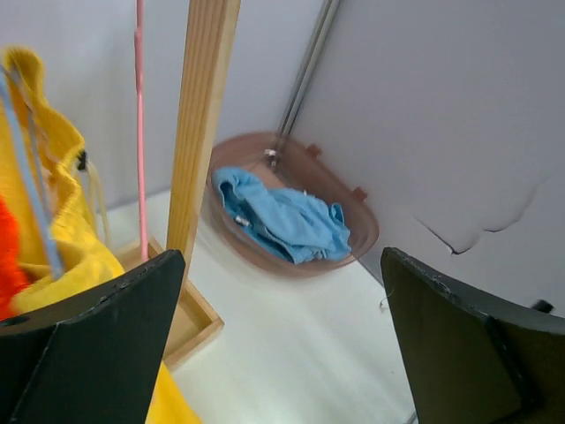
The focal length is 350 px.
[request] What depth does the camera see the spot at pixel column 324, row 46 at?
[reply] 81.4 centimeters
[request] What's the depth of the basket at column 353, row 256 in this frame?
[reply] 79.9 centimeters
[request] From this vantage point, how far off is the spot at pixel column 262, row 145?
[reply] 95.6 centimeters
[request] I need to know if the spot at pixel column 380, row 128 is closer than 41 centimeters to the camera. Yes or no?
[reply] no
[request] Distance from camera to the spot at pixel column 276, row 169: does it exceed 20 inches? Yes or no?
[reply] yes
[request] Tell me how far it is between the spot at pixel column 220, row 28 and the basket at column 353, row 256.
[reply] 61.1 centimeters
